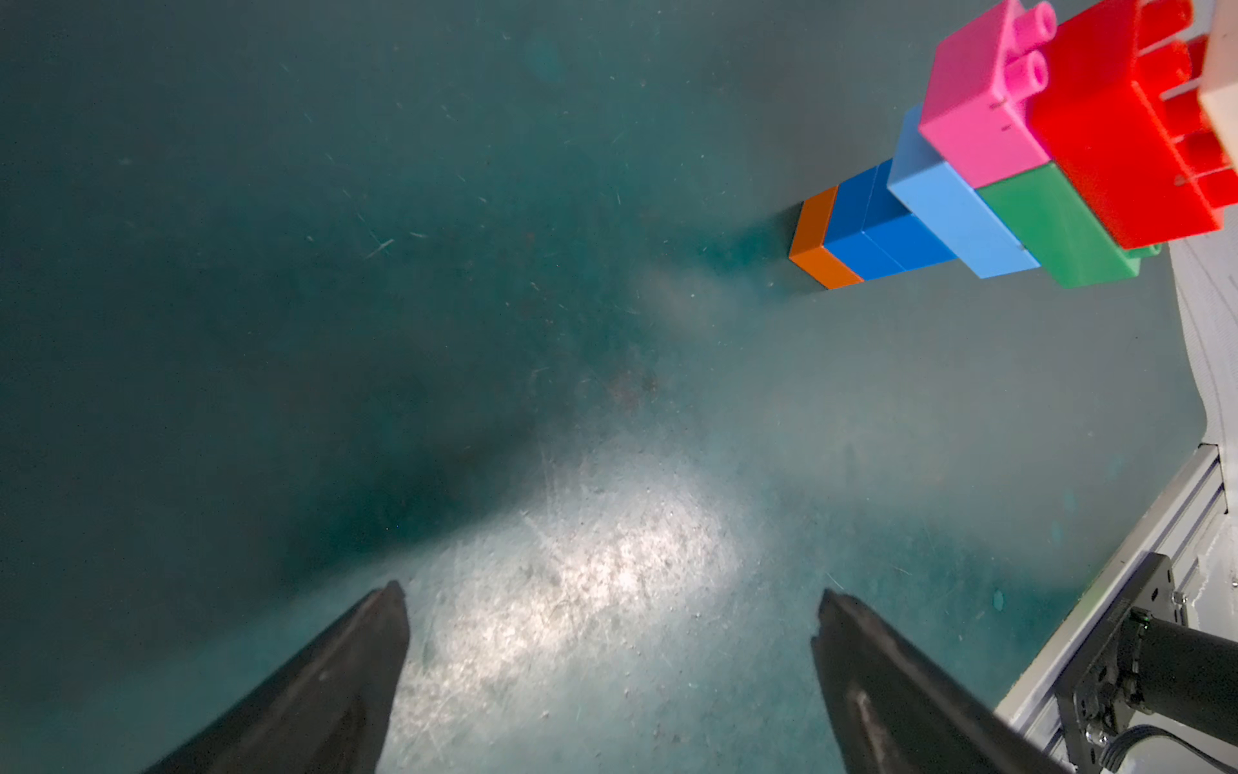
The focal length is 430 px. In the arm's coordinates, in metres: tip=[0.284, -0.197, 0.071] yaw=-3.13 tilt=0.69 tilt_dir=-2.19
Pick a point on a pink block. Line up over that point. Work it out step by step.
Pink block: at (991, 175)
Going straight down, the gripper lands at: (538, 545)
Error right in the picture ~ 0.111 m
Error up in the picture ~ 0.107 m
Picture right, in the arm's axes = (cos(yaw), sin(yaw)) = (cos(-3.13), sin(-3.13)) = (-1.000, -0.012)
Picture up, in the arm's axes = (-sin(yaw), cos(yaw)) = (0.012, -1.000)
Move = error right * picture right + error up * picture up = 0.111 * (-1.000, -0.012) + 0.107 * (0.012, -1.000) = (-0.110, -0.108) m
Target = tip + move = (0.284, -0.197) + (-0.110, -0.108) = (0.174, -0.305) m
Length of the move = sqrt((-0.110)**2 + (-0.108)**2) = 0.154 m
Already lined up (within 0.02 m)? 0.154 >= 0.02, so no
